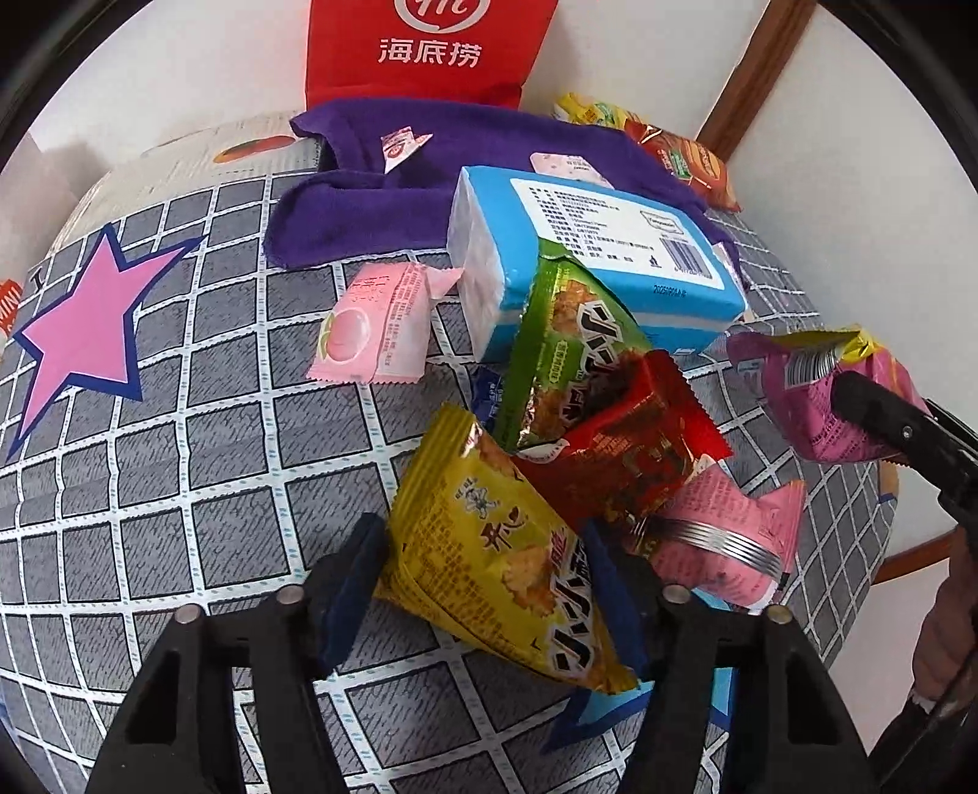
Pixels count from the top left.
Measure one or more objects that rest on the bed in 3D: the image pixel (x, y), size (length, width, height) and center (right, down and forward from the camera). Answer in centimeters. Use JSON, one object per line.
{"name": "blue snack wrapper", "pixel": [623, 622], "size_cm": [4.1, 0.4, 6.6], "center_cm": [2.7, 5.6, 9.6]}

